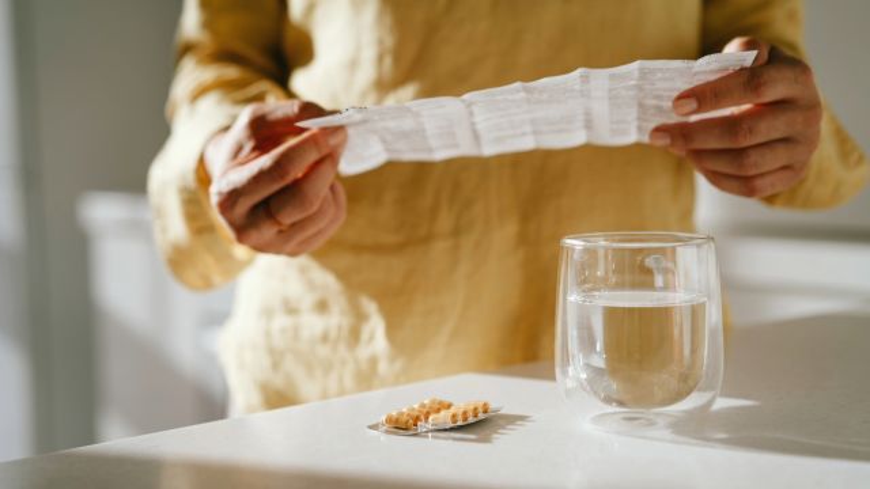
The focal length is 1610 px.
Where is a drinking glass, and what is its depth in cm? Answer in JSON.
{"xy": [639, 328], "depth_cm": 83.3}
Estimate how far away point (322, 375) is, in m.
1.196
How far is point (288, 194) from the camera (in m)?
1.045
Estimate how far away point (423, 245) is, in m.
1.180
